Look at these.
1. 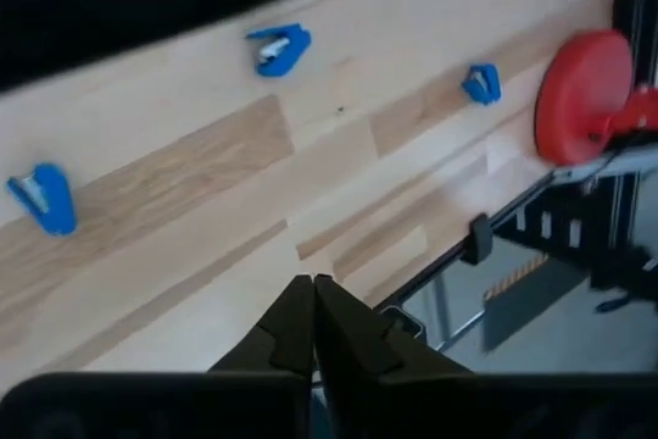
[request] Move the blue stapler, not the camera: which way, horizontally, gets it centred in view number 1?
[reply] right
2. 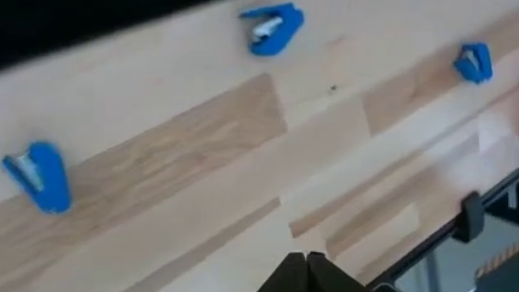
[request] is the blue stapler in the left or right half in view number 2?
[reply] left
